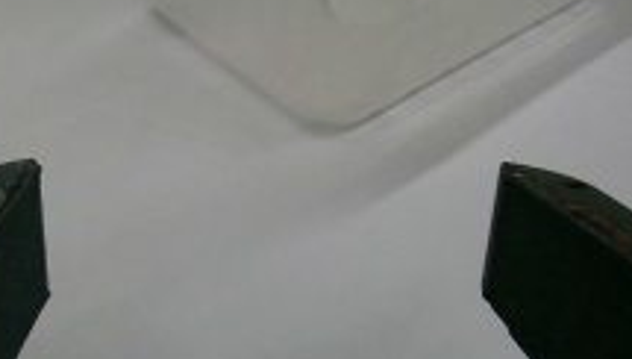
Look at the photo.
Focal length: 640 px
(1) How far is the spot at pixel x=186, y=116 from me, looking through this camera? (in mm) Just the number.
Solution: 248
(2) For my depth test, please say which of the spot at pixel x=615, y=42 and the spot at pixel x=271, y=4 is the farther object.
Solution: spot at pixel x=615, y=42
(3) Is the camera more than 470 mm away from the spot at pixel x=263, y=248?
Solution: no
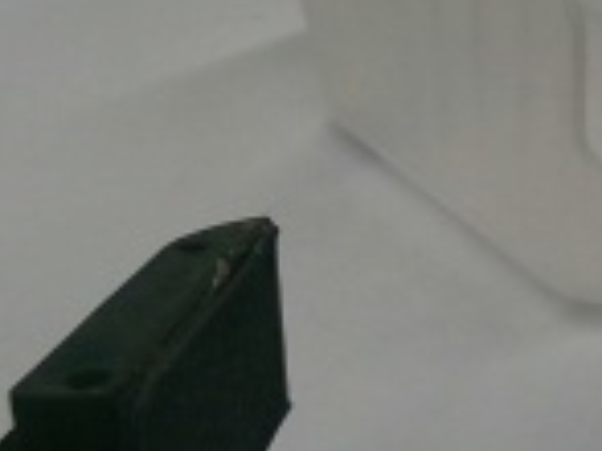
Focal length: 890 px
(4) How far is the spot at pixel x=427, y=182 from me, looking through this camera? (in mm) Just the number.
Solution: 241
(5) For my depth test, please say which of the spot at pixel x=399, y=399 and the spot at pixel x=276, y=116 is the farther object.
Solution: spot at pixel x=276, y=116
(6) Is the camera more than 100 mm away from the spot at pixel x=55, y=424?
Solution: no
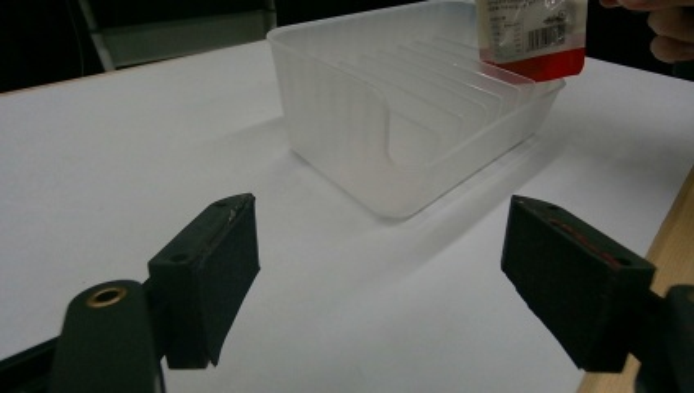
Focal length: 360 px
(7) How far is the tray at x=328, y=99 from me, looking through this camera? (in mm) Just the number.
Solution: 217
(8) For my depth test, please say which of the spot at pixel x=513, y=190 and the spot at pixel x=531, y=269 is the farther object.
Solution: spot at pixel x=513, y=190
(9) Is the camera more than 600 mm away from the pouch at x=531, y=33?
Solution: no
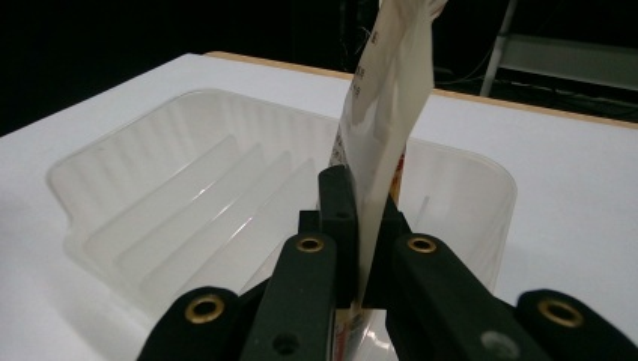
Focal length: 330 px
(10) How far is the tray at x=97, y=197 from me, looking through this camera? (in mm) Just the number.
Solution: 212
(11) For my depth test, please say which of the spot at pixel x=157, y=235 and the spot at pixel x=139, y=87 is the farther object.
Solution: spot at pixel x=139, y=87
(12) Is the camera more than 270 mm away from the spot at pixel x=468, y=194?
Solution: no
